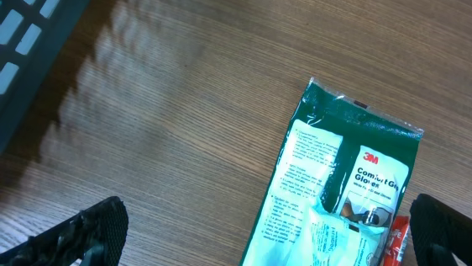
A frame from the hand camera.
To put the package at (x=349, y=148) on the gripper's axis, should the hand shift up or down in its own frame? Down
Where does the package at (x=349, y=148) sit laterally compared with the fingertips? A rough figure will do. Right: 8 cm
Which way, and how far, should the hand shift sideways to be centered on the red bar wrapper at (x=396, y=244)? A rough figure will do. Right: 12 cm
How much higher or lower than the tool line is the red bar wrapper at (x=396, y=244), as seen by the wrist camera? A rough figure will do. Down: 14 cm
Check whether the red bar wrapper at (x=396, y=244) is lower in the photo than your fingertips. Yes
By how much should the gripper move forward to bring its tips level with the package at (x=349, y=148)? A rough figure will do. Approx. 16 cm
